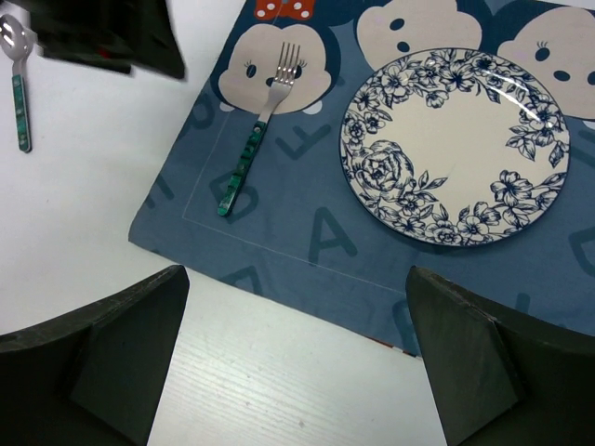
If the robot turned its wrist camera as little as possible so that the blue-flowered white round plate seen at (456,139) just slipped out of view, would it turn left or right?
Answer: left
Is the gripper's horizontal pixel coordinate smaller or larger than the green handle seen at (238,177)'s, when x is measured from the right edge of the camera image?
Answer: smaller
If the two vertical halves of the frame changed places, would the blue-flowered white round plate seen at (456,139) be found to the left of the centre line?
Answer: yes
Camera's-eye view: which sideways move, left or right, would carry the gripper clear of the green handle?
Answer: right
